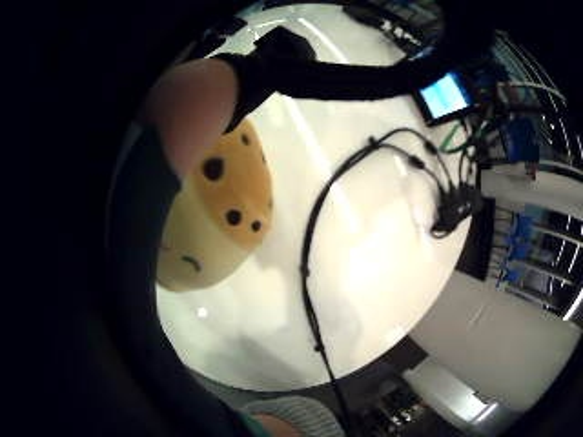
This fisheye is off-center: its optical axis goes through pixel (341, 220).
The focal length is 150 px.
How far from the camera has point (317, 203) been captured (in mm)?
145
